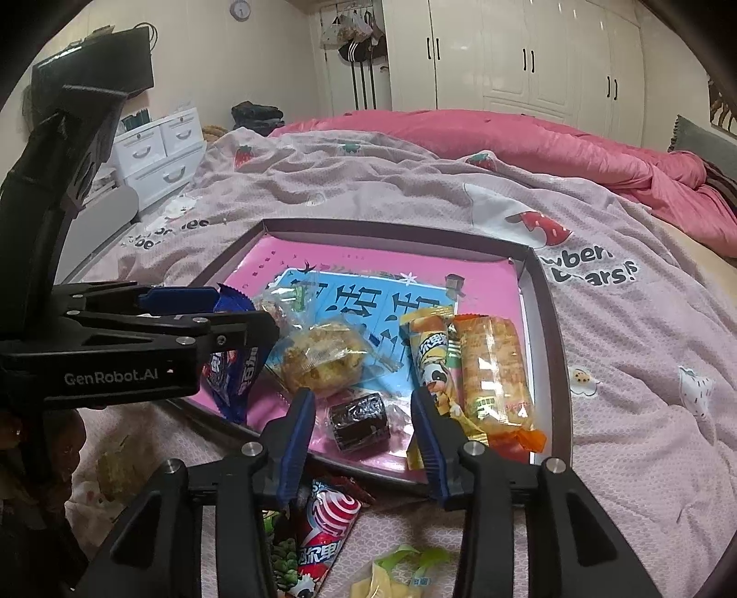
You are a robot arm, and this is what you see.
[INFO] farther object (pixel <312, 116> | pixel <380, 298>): pixel <312, 116>
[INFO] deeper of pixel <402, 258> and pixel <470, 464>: pixel <402, 258>
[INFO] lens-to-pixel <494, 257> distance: 0.254 meters
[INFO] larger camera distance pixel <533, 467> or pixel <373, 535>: pixel <373, 535>
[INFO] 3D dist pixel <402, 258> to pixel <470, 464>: 0.232 meters
